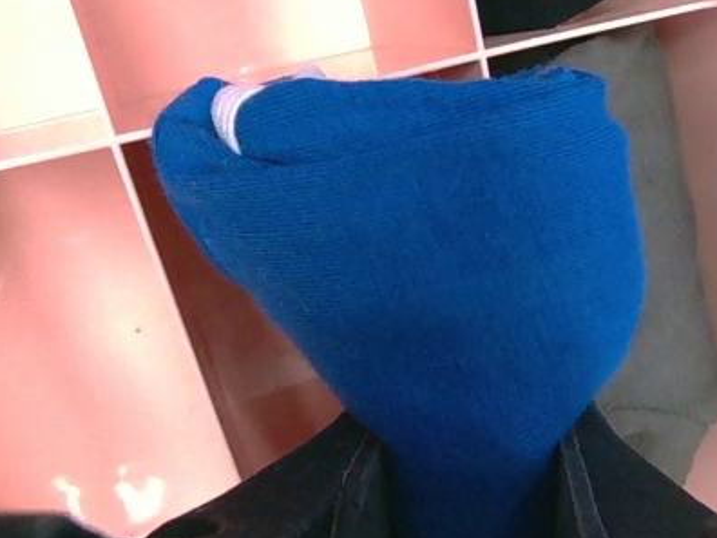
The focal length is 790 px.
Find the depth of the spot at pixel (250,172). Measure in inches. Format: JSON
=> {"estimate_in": 3.6}
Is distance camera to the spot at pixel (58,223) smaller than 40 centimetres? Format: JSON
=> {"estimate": true}
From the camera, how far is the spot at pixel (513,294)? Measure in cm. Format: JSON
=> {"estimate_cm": 9.2}
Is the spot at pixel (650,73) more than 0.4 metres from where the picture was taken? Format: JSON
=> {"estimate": false}
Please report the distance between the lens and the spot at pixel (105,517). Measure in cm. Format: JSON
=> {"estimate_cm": 21.0}
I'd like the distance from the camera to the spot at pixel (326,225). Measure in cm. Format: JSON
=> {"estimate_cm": 9.0}
